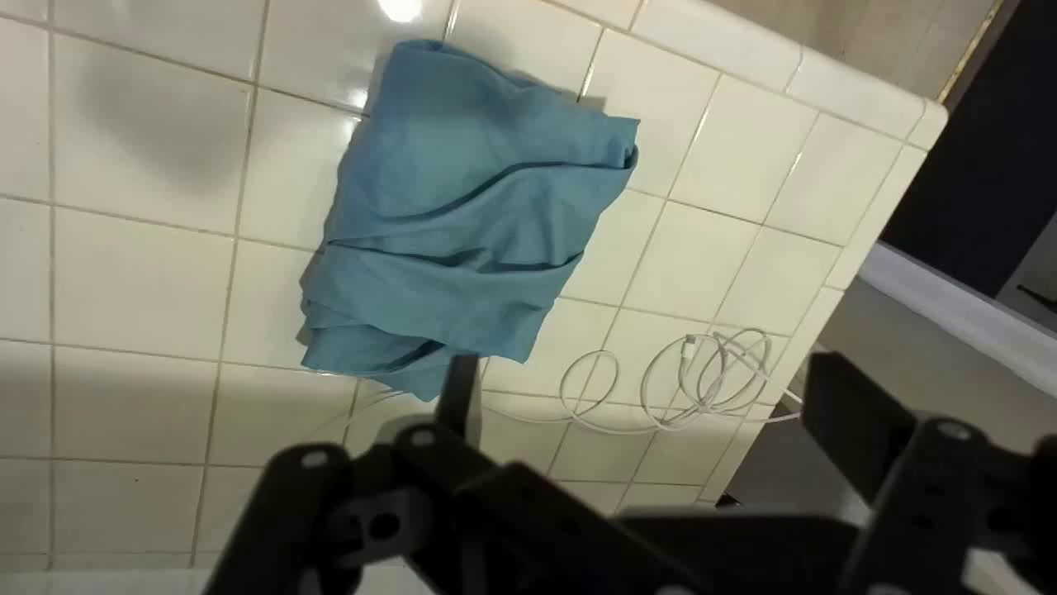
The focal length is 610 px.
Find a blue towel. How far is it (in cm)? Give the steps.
Position in the image: (485, 168)
Opposite edges: (337, 190), (566, 280)
Apparent size = sqrt((566 - 337)**2 + (280 - 190)**2) = 246 px
True size ~ 18.2 cm
Depth = focal length * true size / apparent size = 610 * 18.2 / 246 = 45.1 cm
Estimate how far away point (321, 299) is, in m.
0.447
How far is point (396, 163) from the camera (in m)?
0.405
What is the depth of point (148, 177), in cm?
41.9
